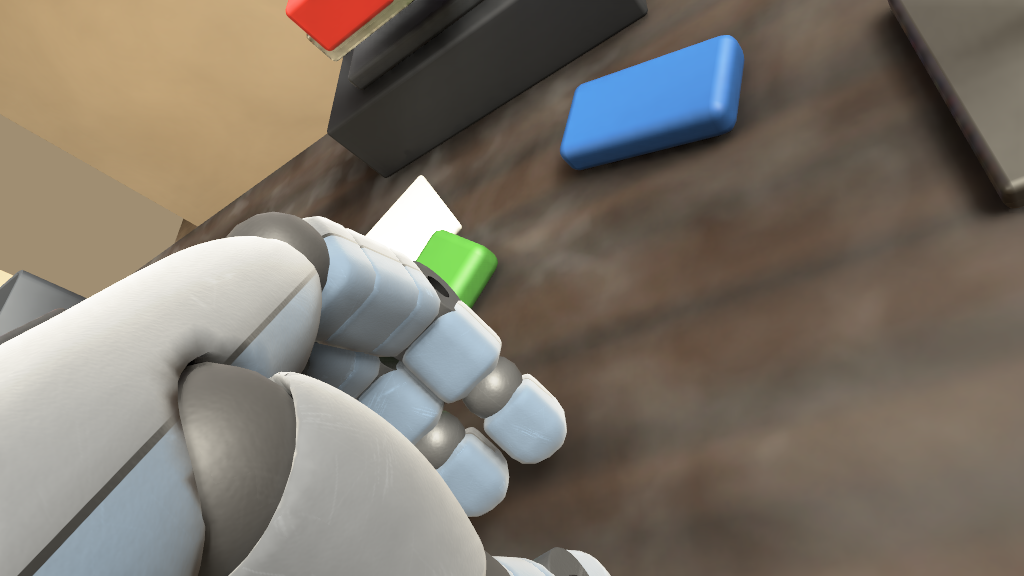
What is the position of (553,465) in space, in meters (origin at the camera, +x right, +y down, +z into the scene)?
(0.010, 0.045, 0.172)

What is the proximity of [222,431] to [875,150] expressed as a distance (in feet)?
0.494

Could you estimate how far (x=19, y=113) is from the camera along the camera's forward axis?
2043 mm

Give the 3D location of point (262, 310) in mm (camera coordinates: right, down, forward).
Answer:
(-32, 3, 87)

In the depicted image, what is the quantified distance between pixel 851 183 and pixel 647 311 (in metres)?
0.056

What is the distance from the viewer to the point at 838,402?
0.136 meters

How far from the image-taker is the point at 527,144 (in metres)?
0.245

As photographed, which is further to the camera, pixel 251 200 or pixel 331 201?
pixel 251 200

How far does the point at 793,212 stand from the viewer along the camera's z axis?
163 mm

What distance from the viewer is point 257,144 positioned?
215.0 centimetres

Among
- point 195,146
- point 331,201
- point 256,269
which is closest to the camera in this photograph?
point 256,269

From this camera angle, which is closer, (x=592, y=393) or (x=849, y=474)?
(x=849, y=474)

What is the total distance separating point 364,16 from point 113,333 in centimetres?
16.0

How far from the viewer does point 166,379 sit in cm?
6.6

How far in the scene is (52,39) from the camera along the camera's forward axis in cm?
184.1

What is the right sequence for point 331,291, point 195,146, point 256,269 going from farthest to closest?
point 195,146 > point 331,291 > point 256,269

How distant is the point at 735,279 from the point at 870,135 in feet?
0.148

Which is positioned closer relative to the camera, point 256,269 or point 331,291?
point 256,269

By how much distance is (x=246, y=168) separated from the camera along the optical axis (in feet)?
7.327

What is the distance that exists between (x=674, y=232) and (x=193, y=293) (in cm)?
13.2

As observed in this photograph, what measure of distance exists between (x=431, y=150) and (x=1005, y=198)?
0.675 feet

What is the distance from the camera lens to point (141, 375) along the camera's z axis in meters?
0.064

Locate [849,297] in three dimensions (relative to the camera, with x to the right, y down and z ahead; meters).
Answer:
(0.071, 0.002, 0.145)
